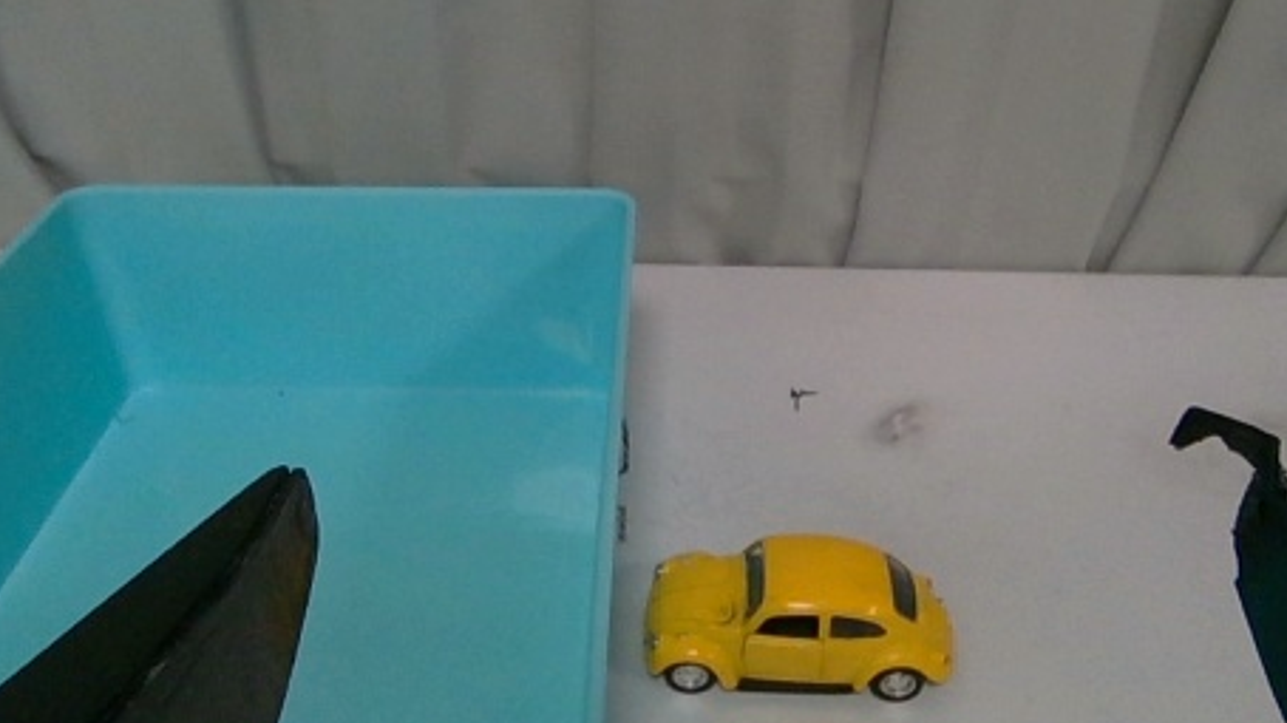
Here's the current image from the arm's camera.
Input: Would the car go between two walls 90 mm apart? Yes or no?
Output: Yes
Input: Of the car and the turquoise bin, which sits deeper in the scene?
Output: My answer is the turquoise bin.
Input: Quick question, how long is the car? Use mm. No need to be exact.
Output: About 102 mm, I think.
